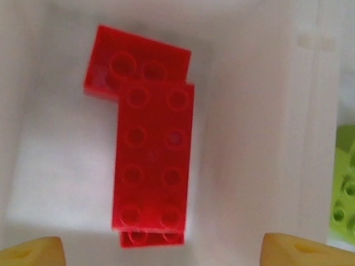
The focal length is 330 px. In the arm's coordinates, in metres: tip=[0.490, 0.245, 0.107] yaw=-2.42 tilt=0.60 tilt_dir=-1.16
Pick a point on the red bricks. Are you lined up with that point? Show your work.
Red bricks: at (153, 153)
Where the gripper would land, going straight down: (141, 226)
Error right in the image: about 0.005 m
Error up in the image: about 0.030 m
Image right, in the arm's axes = (cos(yaw), sin(yaw)) = (cos(-2.42), sin(-2.42)) = (-0.751, -0.661)
Image up, in the arm's axes = (-sin(yaw), cos(yaw)) = (0.661, -0.751)
Move = error right * image right + error up * image up = 0.005 * (-0.751, -0.661) + 0.030 * (0.661, -0.751) = (0.016, -0.026) m
Target = tip + move = (0.490, 0.245) + (0.016, -0.026) = (0.506, 0.219) m
Length of the move = sqrt(0.016^2 + (-0.026)^2) = 0.031 m
Lined up (within 0.02 m)? 0.031 >= 0.02, so no
